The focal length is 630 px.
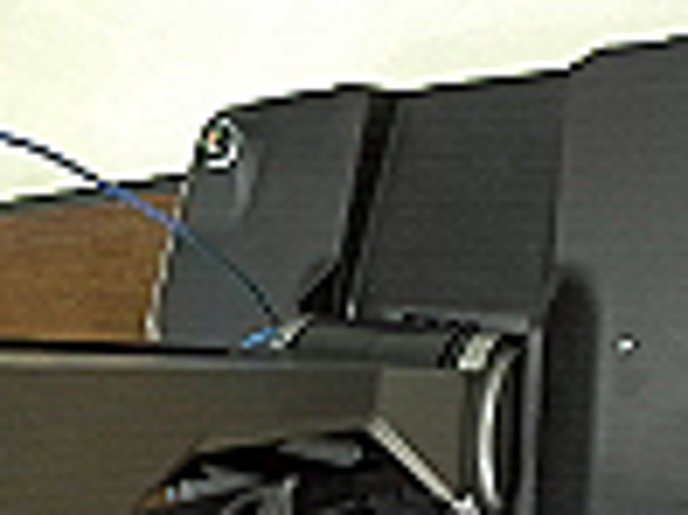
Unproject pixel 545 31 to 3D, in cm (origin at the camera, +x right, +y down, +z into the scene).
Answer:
(26.3, -29.6, 79.5)

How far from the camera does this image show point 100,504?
0.190 metres

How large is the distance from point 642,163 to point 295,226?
1.027 ft

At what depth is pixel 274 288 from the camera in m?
0.596

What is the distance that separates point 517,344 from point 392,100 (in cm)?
31.2

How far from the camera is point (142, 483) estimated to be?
0.200 m

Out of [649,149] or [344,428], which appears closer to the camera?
[344,428]

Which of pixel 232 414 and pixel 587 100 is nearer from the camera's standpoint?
pixel 232 414

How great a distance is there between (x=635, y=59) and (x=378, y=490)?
0.361 m

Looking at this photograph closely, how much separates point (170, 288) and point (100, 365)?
1.646 feet

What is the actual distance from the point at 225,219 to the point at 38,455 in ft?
1.634

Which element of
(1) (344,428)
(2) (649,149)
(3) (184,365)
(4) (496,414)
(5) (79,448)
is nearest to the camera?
(5) (79,448)

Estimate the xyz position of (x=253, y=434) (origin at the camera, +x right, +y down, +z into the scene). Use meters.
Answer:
(-0.034, 0.068, 0.248)

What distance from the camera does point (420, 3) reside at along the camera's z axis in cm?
90.4

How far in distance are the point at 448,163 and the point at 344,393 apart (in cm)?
32.7

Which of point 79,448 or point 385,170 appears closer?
point 79,448

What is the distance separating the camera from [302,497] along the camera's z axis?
0.330m

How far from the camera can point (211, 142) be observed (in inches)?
26.71

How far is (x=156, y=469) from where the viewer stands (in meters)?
0.204

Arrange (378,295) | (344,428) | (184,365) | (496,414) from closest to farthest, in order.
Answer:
(184,365), (344,428), (496,414), (378,295)

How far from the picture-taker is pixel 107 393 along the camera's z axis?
194mm

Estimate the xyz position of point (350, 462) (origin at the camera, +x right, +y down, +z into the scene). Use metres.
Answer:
(0.004, 0.112, 0.346)

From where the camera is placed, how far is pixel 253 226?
2.088 feet
